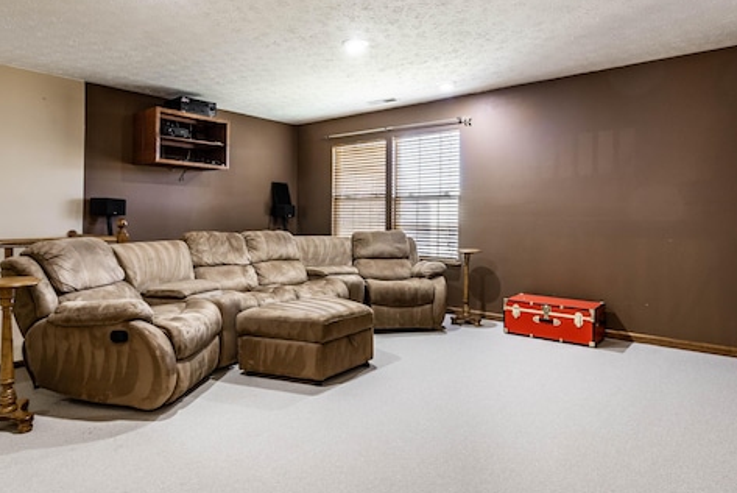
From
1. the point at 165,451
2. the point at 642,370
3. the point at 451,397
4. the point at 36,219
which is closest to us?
the point at 165,451

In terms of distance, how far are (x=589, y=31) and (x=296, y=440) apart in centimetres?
342

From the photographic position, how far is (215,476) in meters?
2.13

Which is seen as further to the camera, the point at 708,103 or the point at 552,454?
the point at 708,103

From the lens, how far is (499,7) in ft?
10.8

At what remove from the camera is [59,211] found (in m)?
4.72

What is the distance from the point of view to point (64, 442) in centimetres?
243

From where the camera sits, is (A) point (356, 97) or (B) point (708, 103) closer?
(B) point (708, 103)

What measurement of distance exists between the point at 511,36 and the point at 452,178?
84.5 inches

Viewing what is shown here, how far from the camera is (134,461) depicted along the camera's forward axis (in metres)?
2.25

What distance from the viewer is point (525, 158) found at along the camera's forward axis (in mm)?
5315

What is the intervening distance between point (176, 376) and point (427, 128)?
4.14m

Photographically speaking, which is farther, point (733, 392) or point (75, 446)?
point (733, 392)

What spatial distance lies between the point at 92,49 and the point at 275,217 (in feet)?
11.1

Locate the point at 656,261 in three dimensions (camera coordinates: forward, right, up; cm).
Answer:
(461, 248, -12)

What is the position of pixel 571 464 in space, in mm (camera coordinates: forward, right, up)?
(2341, 885, -956)

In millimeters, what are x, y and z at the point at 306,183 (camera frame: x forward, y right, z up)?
(7171, -893, 893)

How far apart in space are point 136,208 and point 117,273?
69.1 inches

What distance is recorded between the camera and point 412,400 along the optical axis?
123 inches

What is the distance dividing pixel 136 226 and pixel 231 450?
3.69 m

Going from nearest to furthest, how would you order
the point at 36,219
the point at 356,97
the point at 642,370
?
1. the point at 642,370
2. the point at 36,219
3. the point at 356,97

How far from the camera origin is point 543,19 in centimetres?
353

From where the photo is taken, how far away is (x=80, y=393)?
2919mm
